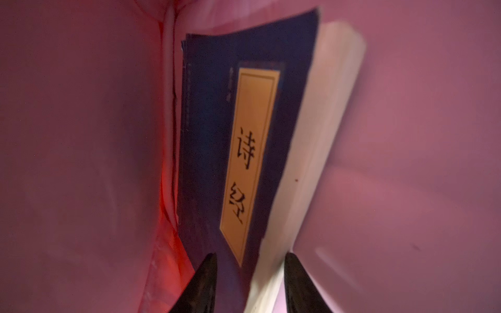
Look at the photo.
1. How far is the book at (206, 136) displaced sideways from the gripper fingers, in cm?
left by 2.9 centimetres
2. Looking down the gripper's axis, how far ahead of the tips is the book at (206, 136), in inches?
2.5 inches
